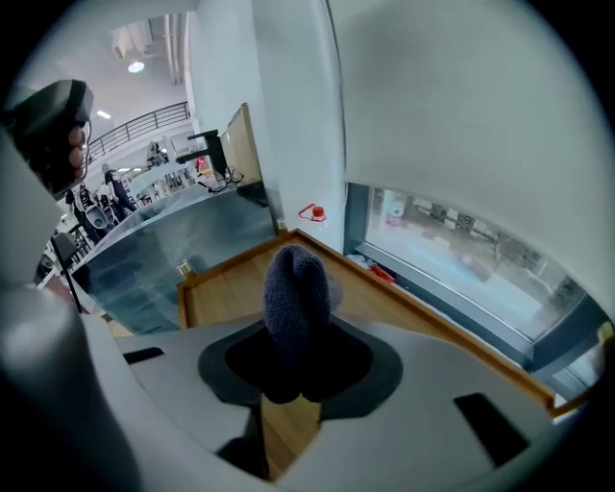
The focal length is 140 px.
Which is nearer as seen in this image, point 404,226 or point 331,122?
point 331,122

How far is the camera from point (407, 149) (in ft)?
0.796

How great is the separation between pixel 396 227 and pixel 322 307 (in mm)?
683

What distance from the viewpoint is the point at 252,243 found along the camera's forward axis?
1.145ft

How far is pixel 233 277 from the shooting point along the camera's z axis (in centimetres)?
26.0

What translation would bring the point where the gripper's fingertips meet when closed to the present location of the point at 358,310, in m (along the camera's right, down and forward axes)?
(0.086, 0.049, 0.089)

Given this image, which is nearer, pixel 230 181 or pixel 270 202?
pixel 230 181

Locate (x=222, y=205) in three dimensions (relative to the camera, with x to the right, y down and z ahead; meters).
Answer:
(-0.173, -0.077, 0.272)

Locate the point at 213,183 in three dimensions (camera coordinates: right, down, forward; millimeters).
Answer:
(-213, -137, 290)

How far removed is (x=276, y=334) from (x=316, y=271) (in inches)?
1.71

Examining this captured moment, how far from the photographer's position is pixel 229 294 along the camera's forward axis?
228 millimetres

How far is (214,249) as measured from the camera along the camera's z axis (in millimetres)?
296

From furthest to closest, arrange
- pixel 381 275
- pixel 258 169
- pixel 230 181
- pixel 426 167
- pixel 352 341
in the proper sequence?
pixel 381 275
pixel 258 169
pixel 230 181
pixel 426 167
pixel 352 341

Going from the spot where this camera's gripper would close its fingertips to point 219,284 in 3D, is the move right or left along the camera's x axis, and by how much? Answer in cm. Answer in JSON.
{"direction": "left", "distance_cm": 15.6}

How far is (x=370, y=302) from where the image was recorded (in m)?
0.204

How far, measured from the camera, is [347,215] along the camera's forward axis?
52.3cm

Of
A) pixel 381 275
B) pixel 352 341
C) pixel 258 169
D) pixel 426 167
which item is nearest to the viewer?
pixel 352 341

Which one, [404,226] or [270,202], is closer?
[270,202]

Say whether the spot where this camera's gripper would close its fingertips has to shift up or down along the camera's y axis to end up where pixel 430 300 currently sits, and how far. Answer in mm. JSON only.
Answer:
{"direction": "down", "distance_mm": 157}

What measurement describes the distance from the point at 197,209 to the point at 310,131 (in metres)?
0.323

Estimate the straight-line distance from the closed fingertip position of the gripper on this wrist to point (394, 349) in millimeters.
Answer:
73

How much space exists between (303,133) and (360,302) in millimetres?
388

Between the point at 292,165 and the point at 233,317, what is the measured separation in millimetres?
344

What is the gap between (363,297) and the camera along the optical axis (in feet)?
0.700

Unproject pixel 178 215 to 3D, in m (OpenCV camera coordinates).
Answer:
(-0.247, -0.051, 0.225)

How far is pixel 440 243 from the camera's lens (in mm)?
489

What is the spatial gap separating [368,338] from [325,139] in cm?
44.3
